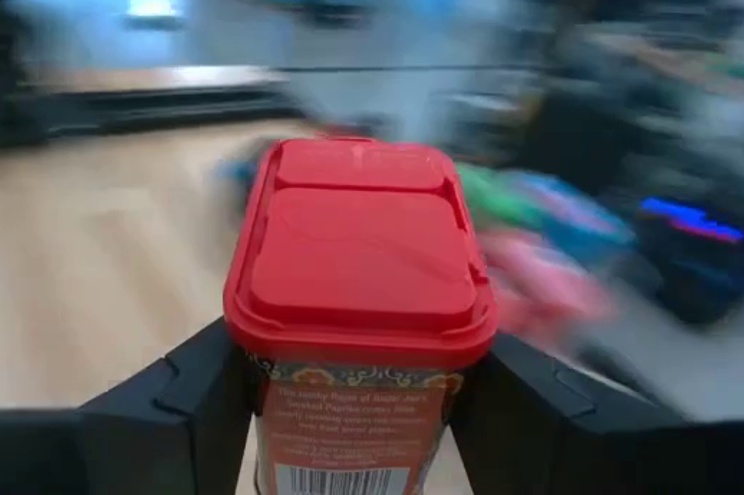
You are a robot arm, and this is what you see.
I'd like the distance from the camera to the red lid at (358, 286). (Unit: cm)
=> Approx. 8.1 centimetres.
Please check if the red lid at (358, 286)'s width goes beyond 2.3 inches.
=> No.
